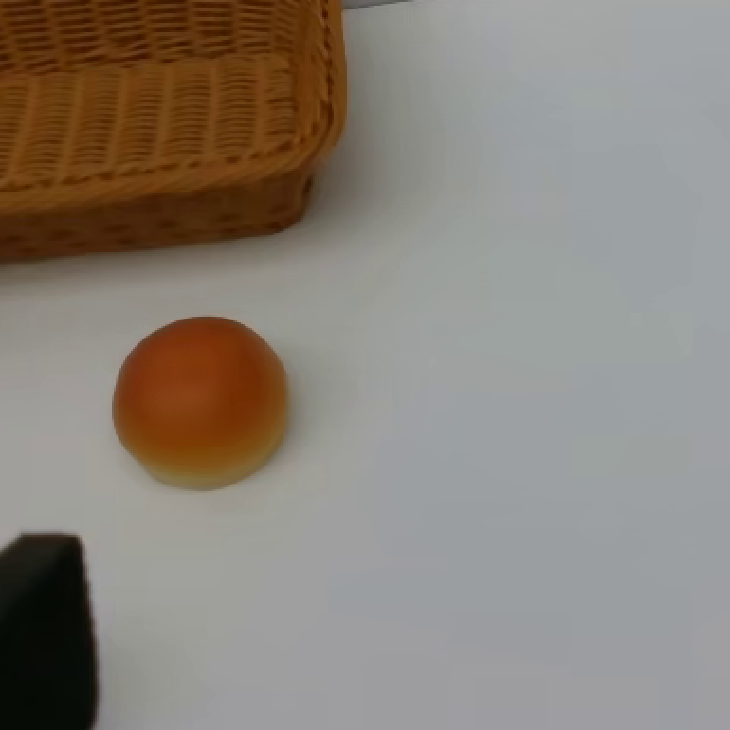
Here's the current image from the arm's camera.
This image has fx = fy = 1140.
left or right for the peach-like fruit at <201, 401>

left

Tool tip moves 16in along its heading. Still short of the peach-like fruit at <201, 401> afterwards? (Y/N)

N

